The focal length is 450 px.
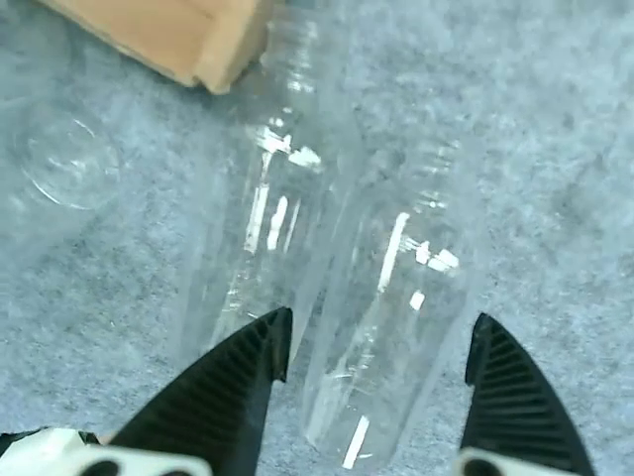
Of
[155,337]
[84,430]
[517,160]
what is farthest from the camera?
[84,430]

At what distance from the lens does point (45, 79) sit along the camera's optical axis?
13.6 cm

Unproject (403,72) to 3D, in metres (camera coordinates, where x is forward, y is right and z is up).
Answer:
(0.120, 0.020, 0.045)

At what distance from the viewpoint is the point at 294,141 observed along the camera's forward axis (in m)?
0.135

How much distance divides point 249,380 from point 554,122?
4.06 inches

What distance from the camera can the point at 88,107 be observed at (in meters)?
0.138

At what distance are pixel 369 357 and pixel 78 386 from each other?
141 millimetres

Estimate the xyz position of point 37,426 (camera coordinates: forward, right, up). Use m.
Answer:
(0.235, -0.153, -0.099)

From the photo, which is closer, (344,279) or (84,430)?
(344,279)

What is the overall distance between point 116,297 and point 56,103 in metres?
0.076

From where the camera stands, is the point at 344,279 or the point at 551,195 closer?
the point at 551,195

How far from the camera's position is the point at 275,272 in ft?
0.529

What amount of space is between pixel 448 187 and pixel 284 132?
52 millimetres

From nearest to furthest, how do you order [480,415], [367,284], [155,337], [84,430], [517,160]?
[480,415]
[517,160]
[367,284]
[155,337]
[84,430]

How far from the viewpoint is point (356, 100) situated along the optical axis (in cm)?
12.6

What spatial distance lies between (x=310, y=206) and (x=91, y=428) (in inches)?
7.03

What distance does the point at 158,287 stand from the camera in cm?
17.3

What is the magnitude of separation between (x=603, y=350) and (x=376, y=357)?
0.081 metres

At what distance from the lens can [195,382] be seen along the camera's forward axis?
0.095 m

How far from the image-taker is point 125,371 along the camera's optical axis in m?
0.202

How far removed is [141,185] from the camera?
0.493 feet

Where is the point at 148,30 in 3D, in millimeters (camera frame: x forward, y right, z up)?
(91, -36, 42)

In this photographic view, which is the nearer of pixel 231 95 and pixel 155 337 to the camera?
pixel 231 95
